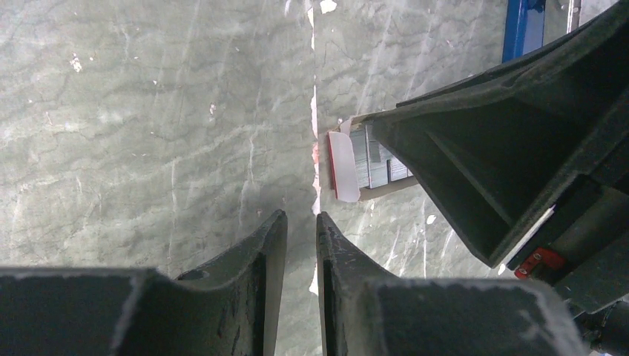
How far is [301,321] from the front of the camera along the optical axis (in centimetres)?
17.3

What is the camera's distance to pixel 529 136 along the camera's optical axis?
9.3 centimetres

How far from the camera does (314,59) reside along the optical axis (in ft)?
0.494

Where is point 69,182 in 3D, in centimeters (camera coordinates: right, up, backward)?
(-8.7, -0.1, -11.3)

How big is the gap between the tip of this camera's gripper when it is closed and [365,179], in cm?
4.3

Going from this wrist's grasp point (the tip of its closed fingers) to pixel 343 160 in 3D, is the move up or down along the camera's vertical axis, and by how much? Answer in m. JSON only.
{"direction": "up", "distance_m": 0.027}

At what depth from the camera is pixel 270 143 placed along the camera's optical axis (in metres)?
0.147

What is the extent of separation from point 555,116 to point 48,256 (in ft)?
0.550

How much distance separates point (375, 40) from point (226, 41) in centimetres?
7.8

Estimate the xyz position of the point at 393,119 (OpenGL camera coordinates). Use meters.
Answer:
(0.034, 0.025, -0.135)

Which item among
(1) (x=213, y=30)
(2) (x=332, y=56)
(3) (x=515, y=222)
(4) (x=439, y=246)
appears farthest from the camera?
(4) (x=439, y=246)

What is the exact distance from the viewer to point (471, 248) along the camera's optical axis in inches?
4.64

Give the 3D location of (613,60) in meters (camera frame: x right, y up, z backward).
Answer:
(0.066, 0.026, -0.070)

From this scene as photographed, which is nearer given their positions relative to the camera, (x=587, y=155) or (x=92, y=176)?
(x=587, y=155)

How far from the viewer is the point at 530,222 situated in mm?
94

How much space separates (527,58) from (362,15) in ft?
0.271

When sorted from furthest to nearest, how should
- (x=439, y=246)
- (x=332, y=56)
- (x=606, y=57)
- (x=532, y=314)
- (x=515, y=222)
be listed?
1. (x=439, y=246)
2. (x=332, y=56)
3. (x=515, y=222)
4. (x=606, y=57)
5. (x=532, y=314)

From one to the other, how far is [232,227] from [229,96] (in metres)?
0.058

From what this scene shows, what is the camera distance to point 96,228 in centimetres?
11.9

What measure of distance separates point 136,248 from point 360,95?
0.126 m

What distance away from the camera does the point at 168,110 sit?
12.4cm

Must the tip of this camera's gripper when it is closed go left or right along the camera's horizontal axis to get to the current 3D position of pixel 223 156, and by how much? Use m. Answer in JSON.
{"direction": "left", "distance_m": 0.033}

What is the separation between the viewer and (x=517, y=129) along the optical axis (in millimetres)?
95

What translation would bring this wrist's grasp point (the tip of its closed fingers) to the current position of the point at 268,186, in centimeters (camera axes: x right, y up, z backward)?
(-1.5, 1.4, -0.1)

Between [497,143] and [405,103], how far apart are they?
0.061 meters

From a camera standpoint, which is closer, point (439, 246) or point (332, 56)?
point (332, 56)

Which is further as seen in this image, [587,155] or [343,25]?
[343,25]
